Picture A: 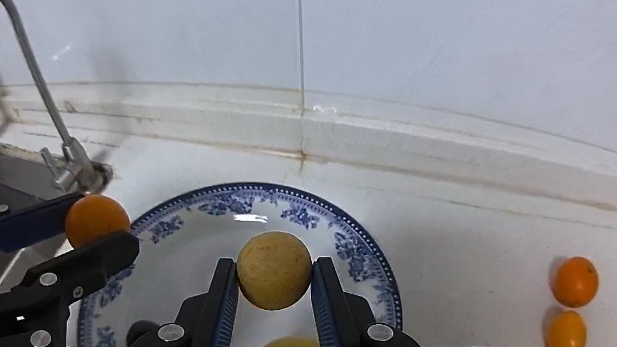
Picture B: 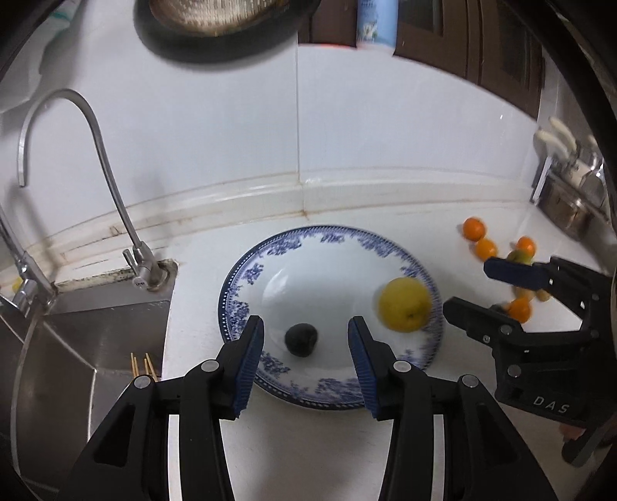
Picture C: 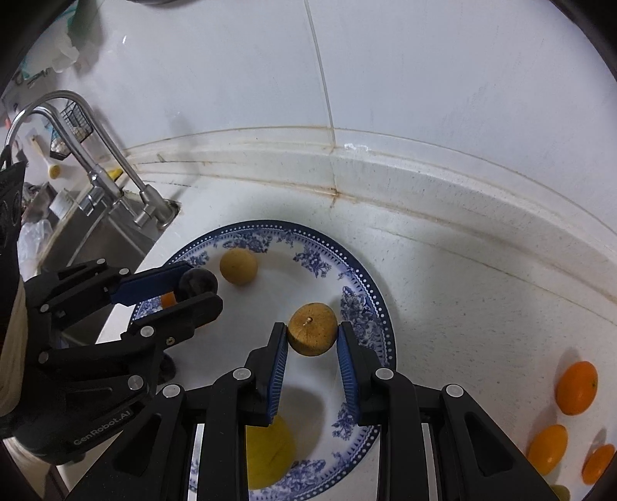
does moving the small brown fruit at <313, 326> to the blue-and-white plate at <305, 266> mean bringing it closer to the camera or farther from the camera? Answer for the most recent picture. Farther.
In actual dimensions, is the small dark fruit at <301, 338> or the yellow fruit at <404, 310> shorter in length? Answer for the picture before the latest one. The small dark fruit.
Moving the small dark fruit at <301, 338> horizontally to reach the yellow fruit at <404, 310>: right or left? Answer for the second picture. Right.
